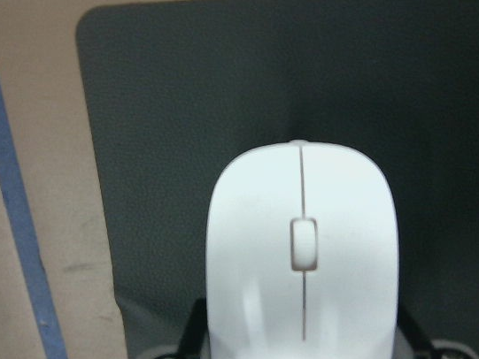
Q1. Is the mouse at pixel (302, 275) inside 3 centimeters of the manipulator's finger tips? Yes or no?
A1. no

